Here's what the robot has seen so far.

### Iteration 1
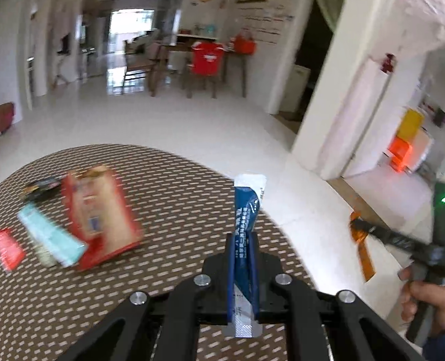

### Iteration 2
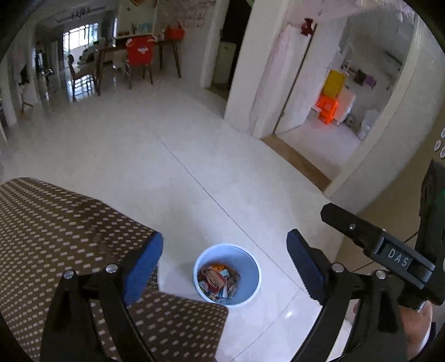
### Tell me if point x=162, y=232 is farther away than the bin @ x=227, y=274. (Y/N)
Y

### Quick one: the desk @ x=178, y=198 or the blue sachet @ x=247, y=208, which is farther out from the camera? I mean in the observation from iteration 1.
the desk

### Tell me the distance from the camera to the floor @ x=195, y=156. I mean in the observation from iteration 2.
around 1.34 m

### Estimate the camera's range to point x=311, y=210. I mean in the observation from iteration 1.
around 1.42 m

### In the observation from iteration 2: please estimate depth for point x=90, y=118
around 1.44 m

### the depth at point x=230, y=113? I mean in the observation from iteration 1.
around 2.55 m

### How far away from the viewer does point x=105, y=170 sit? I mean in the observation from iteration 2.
around 1.06 m

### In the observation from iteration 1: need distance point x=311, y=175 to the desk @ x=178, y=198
around 1.74 m

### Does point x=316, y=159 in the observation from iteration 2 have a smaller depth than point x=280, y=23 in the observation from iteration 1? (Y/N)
Y

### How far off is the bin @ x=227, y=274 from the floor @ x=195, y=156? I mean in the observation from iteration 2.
around 0.92 m

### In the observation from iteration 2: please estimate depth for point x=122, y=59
around 2.49 m

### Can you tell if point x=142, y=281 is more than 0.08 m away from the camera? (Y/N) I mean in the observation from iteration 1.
Y

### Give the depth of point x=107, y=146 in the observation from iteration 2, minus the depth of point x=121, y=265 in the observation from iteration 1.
1.03 m

